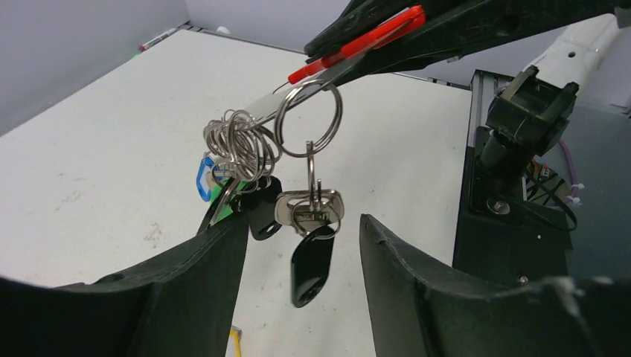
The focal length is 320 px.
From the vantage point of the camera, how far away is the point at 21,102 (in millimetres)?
567

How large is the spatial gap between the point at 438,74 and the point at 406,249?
72.3 cm

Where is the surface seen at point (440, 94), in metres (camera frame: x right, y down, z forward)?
(0.251, -0.175, 0.636)

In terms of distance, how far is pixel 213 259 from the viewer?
10.0cm

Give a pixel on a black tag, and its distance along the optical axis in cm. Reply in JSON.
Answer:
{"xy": [311, 260], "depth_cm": 12.0}

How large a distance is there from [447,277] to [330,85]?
0.102 meters

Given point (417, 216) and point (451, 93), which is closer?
point (417, 216)

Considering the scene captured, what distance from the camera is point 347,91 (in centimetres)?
63.2

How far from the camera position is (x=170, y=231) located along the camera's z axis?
15.82 inches

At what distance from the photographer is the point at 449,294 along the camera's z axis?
0.056 metres

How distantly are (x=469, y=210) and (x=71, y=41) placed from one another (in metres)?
0.767

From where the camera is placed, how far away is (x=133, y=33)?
0.735 metres

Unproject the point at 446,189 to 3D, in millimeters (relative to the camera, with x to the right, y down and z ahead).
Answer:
(191, 10, 464)

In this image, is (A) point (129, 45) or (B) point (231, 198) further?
(A) point (129, 45)

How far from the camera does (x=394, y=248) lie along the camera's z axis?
99 mm

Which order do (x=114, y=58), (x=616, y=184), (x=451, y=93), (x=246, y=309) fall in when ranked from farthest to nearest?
(x=114, y=58), (x=451, y=93), (x=616, y=184), (x=246, y=309)

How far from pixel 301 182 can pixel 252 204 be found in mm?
325

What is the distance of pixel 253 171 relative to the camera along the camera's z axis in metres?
0.126
